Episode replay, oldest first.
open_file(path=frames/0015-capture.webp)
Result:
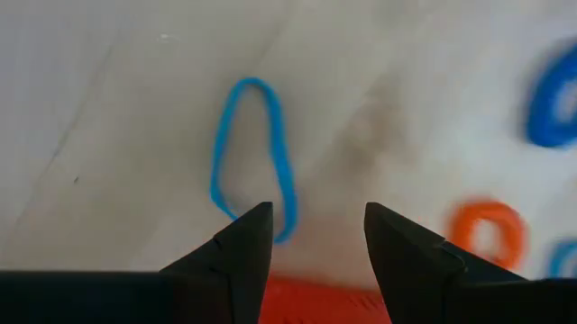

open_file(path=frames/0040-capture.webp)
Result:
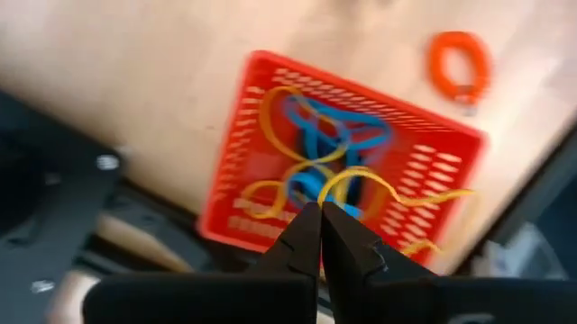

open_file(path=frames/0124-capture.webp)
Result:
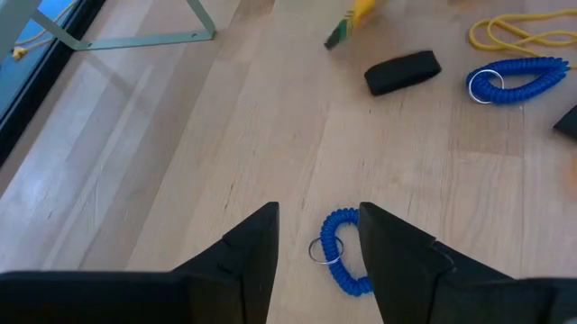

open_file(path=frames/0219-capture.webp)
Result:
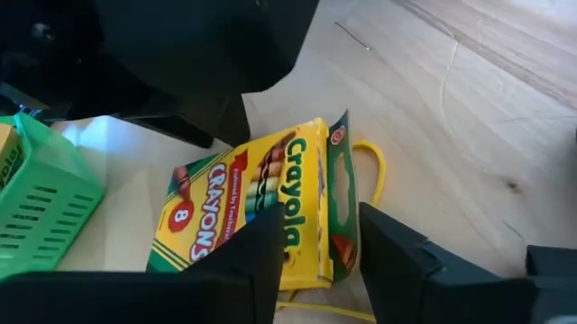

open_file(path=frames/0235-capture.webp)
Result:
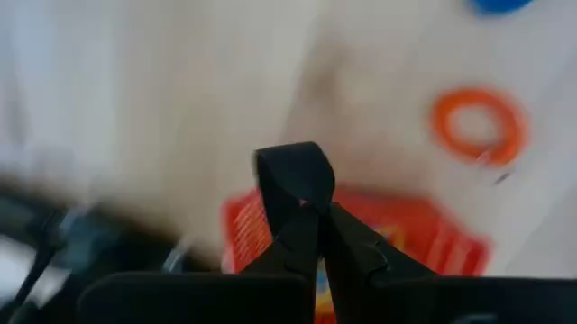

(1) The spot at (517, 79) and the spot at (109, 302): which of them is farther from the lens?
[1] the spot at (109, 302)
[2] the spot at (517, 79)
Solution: 2
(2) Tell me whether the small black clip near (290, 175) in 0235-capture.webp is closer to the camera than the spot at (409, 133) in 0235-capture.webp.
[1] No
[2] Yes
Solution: 2
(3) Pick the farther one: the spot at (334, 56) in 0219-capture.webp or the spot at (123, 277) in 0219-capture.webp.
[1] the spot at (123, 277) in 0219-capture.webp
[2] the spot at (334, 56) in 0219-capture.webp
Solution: 2
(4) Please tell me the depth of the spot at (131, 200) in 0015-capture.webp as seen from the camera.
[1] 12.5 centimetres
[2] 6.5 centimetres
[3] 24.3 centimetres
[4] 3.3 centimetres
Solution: 1
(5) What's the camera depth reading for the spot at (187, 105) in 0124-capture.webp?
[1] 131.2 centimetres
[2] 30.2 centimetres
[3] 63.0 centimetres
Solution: 2
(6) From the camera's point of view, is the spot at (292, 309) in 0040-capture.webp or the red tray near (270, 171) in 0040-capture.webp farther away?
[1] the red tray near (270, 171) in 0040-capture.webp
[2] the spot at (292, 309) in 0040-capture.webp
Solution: 1
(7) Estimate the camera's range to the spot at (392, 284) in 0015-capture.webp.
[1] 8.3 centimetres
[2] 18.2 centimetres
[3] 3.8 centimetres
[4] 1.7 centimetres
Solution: 1
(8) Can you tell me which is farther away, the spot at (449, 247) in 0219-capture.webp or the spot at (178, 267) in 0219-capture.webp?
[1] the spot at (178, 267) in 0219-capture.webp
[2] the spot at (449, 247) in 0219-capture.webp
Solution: 1
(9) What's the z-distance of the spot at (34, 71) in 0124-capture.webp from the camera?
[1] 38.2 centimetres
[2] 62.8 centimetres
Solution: 1
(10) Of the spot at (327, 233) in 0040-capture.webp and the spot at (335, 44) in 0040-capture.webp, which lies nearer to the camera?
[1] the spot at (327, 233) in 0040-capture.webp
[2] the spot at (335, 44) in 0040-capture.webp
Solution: 1
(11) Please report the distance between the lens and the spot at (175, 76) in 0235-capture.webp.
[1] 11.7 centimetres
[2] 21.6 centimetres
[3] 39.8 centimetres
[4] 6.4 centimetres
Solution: 2
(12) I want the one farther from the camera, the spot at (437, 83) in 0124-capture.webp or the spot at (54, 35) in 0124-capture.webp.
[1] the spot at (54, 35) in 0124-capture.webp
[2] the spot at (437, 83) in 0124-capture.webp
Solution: 1
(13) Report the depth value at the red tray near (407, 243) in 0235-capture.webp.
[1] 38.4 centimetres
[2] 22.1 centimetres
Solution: 2
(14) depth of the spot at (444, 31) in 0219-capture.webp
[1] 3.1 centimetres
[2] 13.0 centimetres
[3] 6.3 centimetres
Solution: 2
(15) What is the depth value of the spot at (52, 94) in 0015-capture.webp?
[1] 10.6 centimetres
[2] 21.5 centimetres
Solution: 1
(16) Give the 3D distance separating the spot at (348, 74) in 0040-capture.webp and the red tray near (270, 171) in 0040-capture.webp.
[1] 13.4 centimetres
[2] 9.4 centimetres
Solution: 2
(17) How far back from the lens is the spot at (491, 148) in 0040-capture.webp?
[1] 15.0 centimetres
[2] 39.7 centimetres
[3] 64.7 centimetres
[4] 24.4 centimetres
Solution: 4
